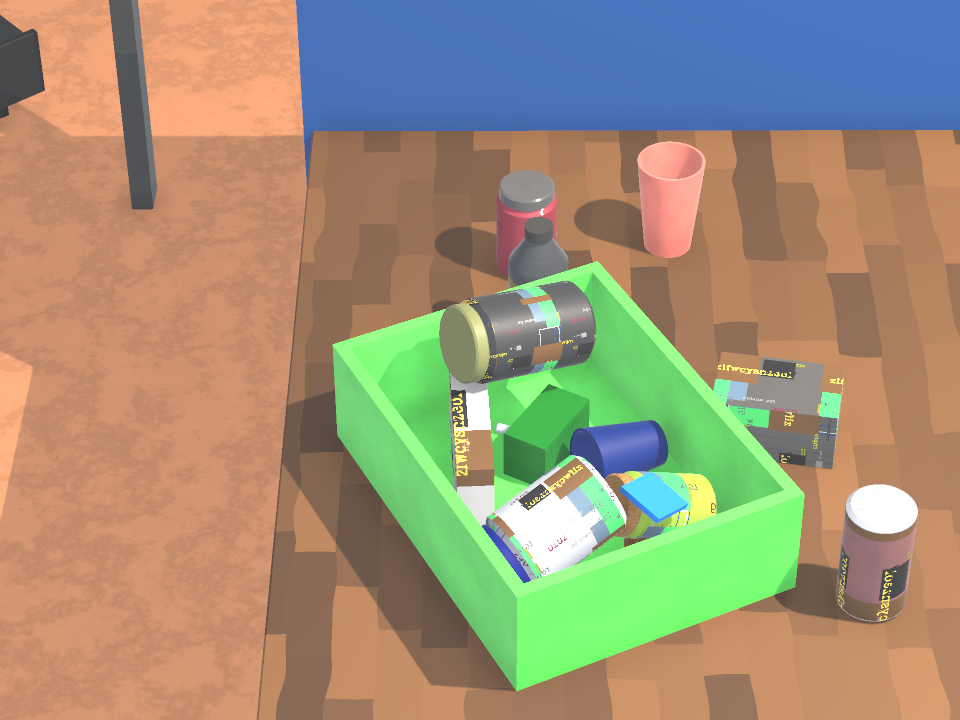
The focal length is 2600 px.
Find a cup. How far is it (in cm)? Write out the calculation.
Location: (621, 446)
Edge pixels: (575, 455), (667, 444)
Size in pixels = √((667 − 575)² + (455 − 444)²) = 93 px
Actual size ≈ 9.3 cm
Depth = focal length × actual size / size in pixels = 2600 × 9.3 / 93 = 260.0 cm
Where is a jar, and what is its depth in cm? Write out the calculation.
Location: (556, 520)
Edge pixels: (506, 559), (607, 484)
Size in pixels = √((607 − 506)² + (559 − 484)²) = 126 px
Actual size ≈ 11.8 cm
Depth = focal length × actual size / size in pixels = 2600 × 11.8 / 126 = 243.5 cm
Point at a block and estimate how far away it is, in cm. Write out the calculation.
Location: (543, 433)
Edge pixels: (508, 475), (580, 396)
Size in pixels = √((580 − 508)² + (475 − 396)²) = 107 px
Actual size ≈ 10.8 cm
Depth = focal length × actual size / size in pixels = 2600 × 10.8 / 107 = 262.4 cm
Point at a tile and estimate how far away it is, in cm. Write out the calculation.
Location: (653, 497)
Edge pixels: (633, 480), (673, 514)
Size in pixels = √((673 − 633)² + (514 − 480)²) = 52 px
Actual size ≈ 5.1 cm
Depth = focal length × actual size / size in pixels = 2600 × 5.1 / 52 = 255.0 cm
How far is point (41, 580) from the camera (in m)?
3.36
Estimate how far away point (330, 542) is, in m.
2.54
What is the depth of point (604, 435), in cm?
254.9
